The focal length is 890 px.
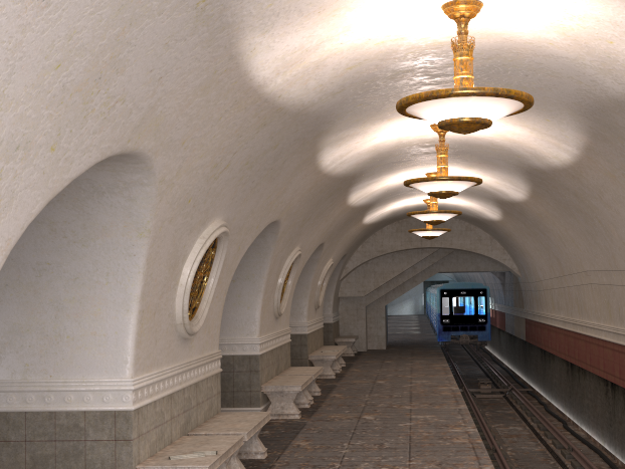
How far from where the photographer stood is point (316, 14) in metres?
6.07

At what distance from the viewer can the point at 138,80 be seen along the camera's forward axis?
5181 millimetres

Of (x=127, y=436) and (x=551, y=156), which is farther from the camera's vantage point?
(x=551, y=156)

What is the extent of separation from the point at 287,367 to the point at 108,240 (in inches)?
372

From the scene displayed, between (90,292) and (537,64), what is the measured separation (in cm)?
438

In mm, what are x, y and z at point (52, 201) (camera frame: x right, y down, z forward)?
(-1956, -248, 6859)

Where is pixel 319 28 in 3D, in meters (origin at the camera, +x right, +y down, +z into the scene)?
(0.05, -1.46, 6.37)

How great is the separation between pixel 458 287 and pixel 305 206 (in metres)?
24.0

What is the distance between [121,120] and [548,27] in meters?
3.48

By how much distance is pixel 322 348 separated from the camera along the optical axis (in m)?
21.2

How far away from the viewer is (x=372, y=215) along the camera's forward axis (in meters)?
20.7

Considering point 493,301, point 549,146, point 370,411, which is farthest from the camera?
point 493,301

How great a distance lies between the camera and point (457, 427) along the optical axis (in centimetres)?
1208

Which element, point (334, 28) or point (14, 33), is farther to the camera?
point (334, 28)

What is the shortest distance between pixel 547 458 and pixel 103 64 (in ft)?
42.5

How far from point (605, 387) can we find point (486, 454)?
6336 mm

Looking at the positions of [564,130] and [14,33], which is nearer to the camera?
[14,33]

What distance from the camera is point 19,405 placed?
7441 millimetres

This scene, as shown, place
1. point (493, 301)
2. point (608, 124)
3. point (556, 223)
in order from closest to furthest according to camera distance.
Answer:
point (608, 124) → point (556, 223) → point (493, 301)

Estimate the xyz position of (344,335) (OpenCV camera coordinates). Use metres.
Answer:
(0.96, 3.08, 26.93)

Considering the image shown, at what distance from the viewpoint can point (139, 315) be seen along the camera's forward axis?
741 centimetres

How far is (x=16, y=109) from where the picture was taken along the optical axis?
13.9 ft

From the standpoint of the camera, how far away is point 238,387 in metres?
13.3
